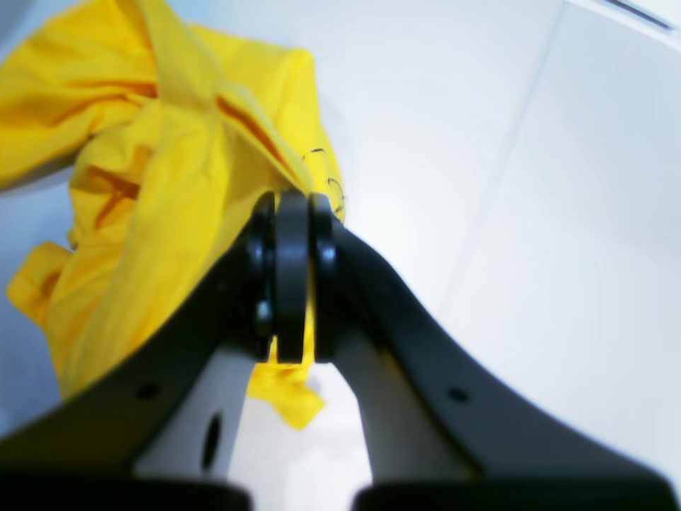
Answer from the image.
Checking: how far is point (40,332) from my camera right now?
10.9 in
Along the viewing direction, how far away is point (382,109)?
12.6 in
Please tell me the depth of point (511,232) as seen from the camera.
12.8 in
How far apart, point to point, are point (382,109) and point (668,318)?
11.2 in
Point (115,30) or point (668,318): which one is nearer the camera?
point (115,30)
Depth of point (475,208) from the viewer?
12.7 in
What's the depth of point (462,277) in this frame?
12.5 in
